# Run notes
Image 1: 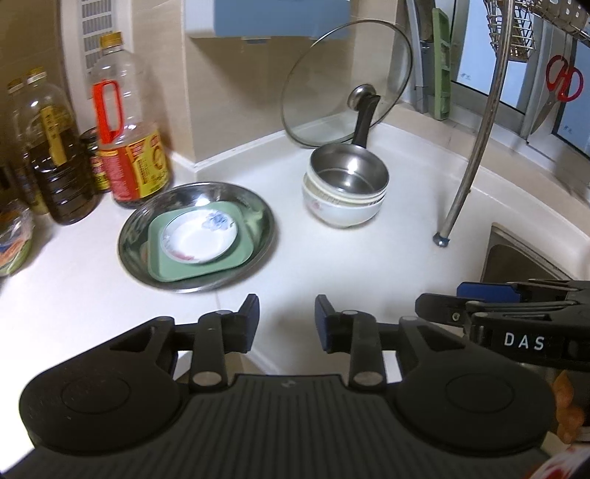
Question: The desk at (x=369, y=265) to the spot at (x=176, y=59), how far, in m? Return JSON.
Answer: {"answer_m": 0.409}

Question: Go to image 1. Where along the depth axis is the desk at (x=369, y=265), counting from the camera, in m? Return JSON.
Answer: {"answer_m": 0.359}

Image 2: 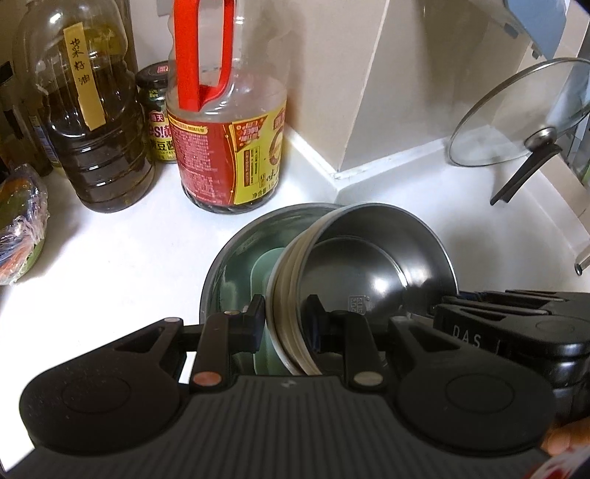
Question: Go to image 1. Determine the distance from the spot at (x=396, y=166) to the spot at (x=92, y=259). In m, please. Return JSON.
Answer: {"answer_m": 0.634}

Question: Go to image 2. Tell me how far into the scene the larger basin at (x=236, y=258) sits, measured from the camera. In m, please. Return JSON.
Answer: {"answer_m": 0.234}

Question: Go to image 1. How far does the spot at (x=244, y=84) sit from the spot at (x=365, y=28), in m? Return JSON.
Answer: {"answer_m": 0.388}

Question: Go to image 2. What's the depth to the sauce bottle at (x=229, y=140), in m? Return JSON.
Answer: {"answer_m": 0.210}

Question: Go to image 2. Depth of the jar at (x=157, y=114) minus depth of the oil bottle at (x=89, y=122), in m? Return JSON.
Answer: {"answer_m": 0.079}

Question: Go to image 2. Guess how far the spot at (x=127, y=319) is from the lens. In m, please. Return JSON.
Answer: {"answer_m": 0.217}

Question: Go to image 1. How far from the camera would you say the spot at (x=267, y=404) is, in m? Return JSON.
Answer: {"answer_m": 0.052}

